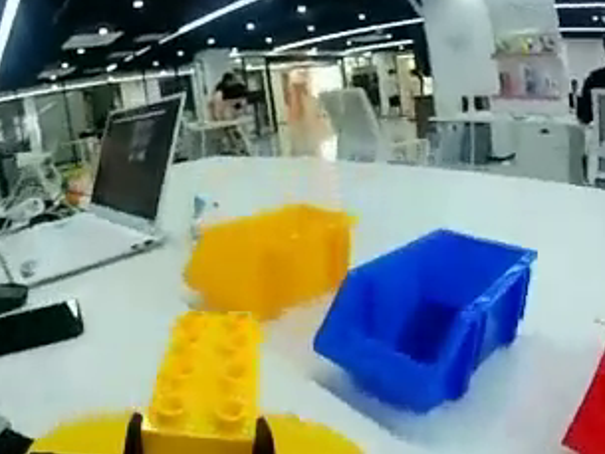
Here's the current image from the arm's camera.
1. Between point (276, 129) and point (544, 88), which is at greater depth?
point (276, 129)
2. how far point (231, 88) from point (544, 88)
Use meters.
3.64 metres
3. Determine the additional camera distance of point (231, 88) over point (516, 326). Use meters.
4.66 metres
